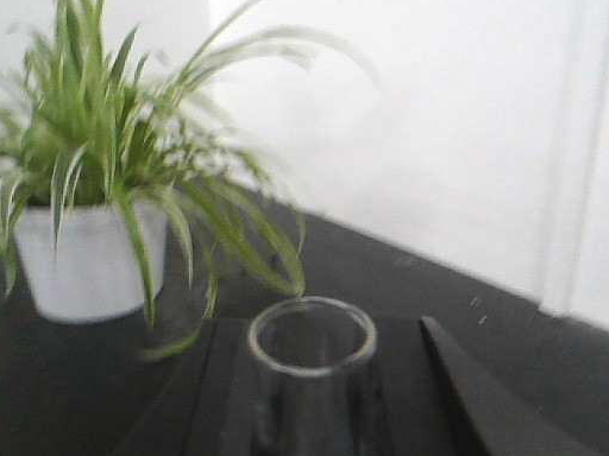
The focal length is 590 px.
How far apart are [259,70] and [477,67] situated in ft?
1.362

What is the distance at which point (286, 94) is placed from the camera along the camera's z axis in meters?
0.925

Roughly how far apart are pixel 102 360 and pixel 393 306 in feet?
1.019

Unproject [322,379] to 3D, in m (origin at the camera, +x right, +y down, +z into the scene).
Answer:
(0.003, 0.024, 0.094)

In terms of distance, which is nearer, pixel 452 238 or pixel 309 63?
pixel 452 238

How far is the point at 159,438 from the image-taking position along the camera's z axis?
0.083 m

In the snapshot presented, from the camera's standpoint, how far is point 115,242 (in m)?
0.593

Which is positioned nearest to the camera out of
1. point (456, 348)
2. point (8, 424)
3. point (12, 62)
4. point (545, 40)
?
point (456, 348)

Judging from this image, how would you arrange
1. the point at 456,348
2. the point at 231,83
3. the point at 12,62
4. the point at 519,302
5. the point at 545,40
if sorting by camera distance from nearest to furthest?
the point at 456,348 → the point at 545,40 → the point at 519,302 → the point at 12,62 → the point at 231,83

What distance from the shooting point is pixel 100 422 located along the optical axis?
48.9cm

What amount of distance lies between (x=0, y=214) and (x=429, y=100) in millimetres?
488

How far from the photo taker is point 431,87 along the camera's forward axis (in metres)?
0.714

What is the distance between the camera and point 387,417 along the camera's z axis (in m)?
0.090

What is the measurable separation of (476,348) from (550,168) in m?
0.208

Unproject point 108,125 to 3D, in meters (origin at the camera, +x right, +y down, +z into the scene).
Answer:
(-0.176, -0.093, 0.530)

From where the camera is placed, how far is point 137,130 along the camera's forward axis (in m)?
0.560

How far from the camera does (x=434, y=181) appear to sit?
0.743 m

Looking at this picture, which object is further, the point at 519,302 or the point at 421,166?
the point at 421,166

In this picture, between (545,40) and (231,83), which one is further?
(231,83)

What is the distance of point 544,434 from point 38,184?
0.539m

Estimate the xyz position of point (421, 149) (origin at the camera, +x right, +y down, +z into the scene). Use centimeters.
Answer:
(15.1, -10.2, 74.7)

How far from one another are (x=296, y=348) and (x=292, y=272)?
0.619m

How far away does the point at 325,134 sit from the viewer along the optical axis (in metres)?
0.879
